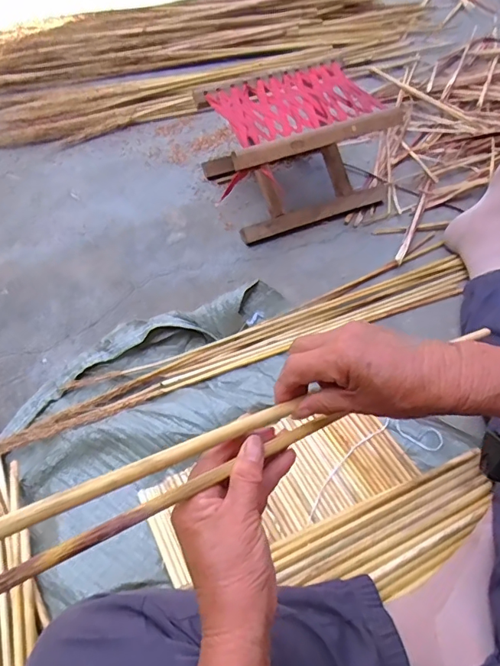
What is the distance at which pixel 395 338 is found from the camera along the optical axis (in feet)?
1.035

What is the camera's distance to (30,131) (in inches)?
42.08

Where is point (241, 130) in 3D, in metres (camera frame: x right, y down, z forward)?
(-0.013, -0.322, 0.760)

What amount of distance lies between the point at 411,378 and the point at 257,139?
0.567 metres

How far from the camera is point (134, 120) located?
1091 mm

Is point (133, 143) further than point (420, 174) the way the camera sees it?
Yes

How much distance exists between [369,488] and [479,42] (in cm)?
125.4

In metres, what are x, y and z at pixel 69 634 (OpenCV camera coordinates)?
(-0.150, 0.251, 0.399)

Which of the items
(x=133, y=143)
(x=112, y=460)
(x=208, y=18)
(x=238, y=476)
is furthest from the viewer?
(x=208, y=18)

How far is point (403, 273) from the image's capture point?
30.93 inches

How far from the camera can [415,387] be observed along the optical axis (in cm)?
29.7

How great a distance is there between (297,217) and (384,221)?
16.1 cm

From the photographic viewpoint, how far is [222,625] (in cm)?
27.2

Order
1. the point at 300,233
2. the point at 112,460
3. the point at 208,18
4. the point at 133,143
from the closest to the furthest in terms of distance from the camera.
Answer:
the point at 112,460 < the point at 300,233 < the point at 133,143 < the point at 208,18

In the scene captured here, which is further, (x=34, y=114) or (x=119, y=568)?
(x=34, y=114)

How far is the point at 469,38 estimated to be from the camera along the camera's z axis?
1.272 metres

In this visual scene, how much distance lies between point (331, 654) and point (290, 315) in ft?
1.442

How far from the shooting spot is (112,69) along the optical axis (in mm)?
1220

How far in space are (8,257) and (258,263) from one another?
450 millimetres

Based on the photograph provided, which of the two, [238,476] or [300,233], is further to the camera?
[300,233]

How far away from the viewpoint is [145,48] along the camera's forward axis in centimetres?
123.9

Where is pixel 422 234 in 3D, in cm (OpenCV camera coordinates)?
(30.6, -17.6, 85.1)

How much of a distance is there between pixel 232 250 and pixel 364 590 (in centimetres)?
56.2
